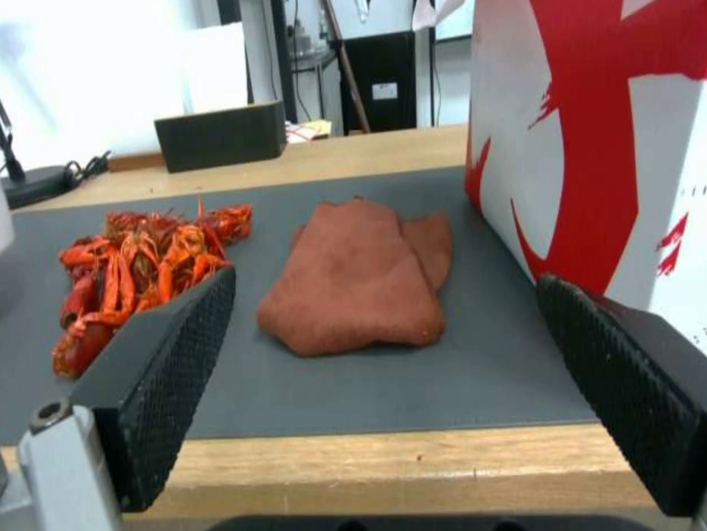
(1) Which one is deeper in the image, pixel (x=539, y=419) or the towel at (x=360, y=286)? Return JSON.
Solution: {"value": "towel at (x=360, y=286)"}
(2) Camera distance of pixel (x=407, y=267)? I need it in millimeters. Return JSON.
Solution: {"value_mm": 298}
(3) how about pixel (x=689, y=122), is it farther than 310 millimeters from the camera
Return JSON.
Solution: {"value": false}
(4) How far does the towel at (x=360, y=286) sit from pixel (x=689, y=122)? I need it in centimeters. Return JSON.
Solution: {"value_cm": 20.5}
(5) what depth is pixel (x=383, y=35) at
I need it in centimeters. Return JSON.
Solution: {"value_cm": 249.6}
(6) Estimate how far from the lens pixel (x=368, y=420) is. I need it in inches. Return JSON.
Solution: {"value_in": 8.8}
